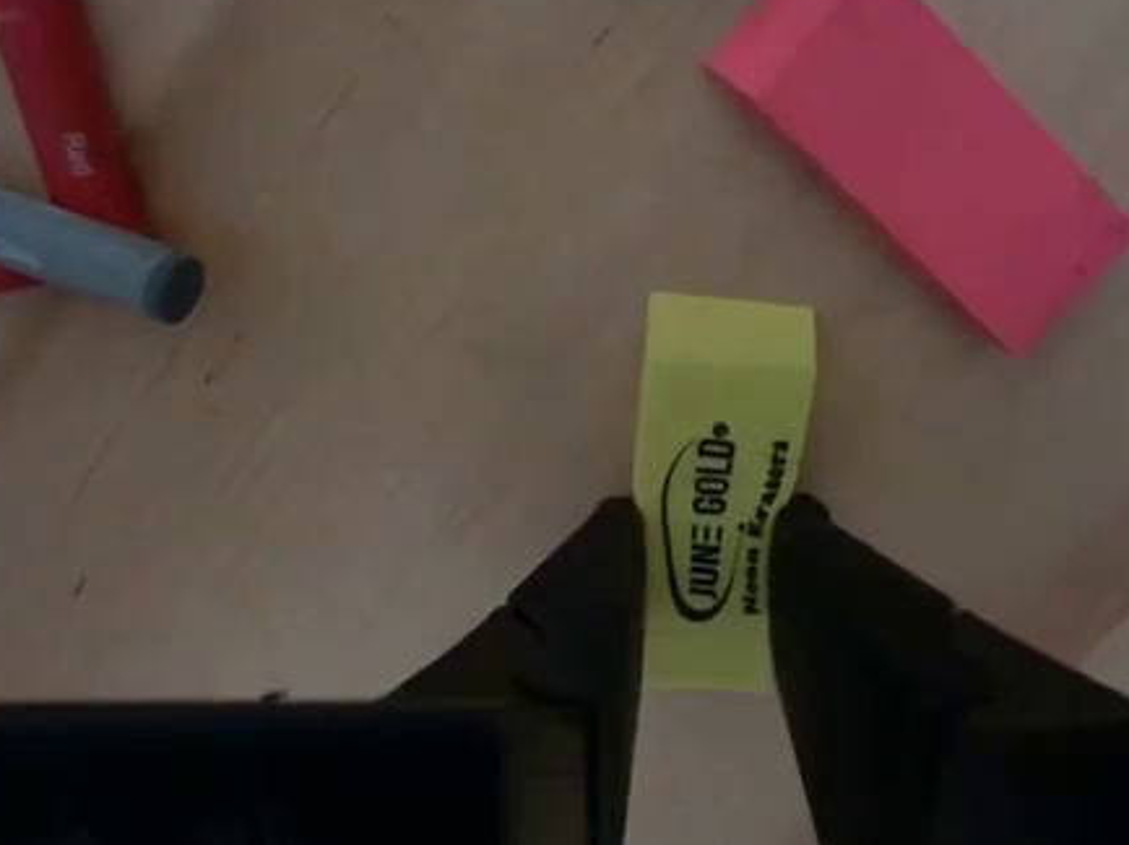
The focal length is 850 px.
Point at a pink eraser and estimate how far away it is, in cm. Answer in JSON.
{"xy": [846, 61], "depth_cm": 8.7}
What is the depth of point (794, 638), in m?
0.087
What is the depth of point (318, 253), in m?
0.093
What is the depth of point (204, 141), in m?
0.089
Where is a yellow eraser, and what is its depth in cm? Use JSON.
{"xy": [729, 349], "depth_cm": 9.4}
